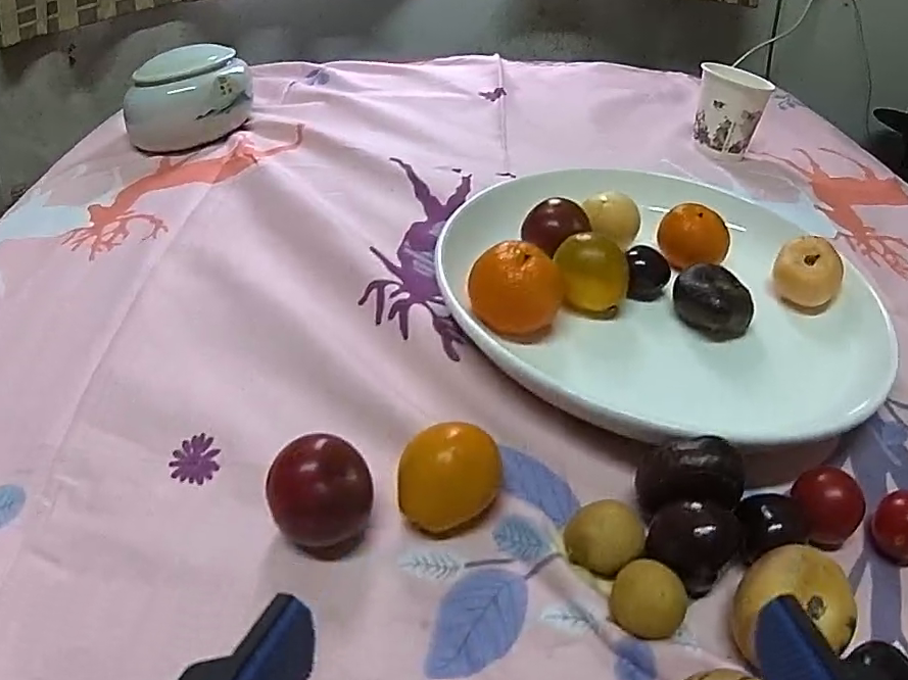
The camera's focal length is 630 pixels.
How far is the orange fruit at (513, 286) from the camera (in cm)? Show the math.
Physical size ≈ 4.6 cm
Edge pixels: (481, 254), (550, 323)
Size in pixels = √((550 - 481)² + (323 - 254)²) = 98 px
Distance = focal length · physical size / size in pixels = 630 · 4.6 / 98 = 29.6 cm
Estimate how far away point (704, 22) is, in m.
1.057
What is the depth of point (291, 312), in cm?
31.5
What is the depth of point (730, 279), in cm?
32.5
